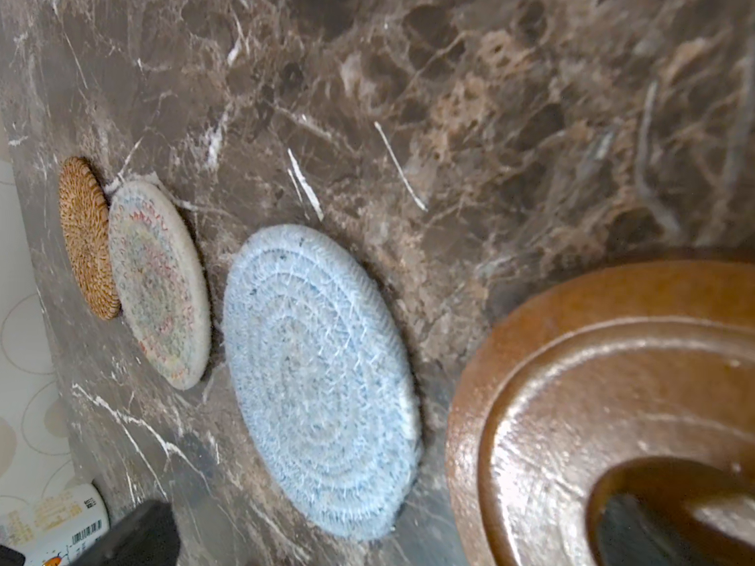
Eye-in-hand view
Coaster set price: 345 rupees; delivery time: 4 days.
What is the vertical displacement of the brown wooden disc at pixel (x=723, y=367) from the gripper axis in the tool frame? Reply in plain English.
Moving 4.1 centimetres up aligns it.
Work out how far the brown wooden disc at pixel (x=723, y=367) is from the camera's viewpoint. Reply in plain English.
It's about 7.3 centimetres away.
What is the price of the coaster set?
The coaster set costs 345 rupees.
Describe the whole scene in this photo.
Three round woven or coiled mats lie in a row on a dark brown, marble-patterned surface with white veins. A glossy brown rounded object fills the lower right corner, and part of a container with a barcode shows at the lower left. A pale surface with a pattern of circles is visible along the left edge.
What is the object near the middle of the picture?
A light blue round woven mat
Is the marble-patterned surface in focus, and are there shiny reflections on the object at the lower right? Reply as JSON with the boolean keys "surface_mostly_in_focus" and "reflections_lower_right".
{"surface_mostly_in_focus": true, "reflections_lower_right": true}
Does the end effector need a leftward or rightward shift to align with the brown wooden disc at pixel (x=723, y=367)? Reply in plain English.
The answer is right.
